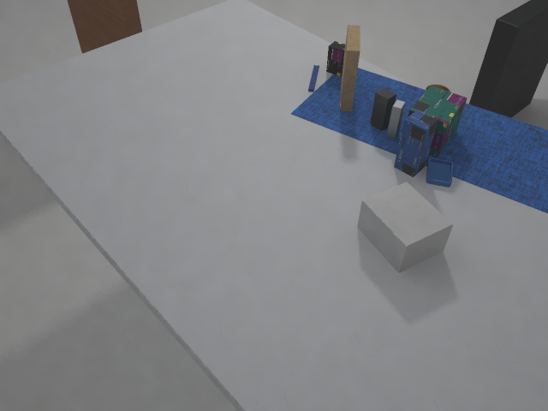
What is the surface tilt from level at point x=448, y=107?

approx. 0°

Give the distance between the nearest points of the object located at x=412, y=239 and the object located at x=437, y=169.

approx. 9.9 cm

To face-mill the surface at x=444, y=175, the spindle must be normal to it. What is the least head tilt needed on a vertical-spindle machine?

approx. 1°

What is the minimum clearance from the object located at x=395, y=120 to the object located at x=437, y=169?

approx. 9.3 cm

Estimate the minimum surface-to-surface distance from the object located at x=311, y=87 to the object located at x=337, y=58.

approx. 2.1 cm

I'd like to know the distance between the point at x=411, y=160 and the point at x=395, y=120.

approx. 11.7 cm

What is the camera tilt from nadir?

approx. 45°

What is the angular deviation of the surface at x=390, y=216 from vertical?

approx. 90°

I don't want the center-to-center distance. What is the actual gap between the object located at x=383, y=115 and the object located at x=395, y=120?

approx. 1.4 cm

